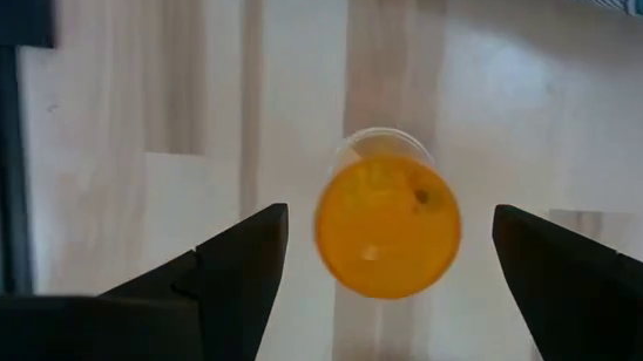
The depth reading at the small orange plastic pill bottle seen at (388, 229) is 9.3 centimetres.
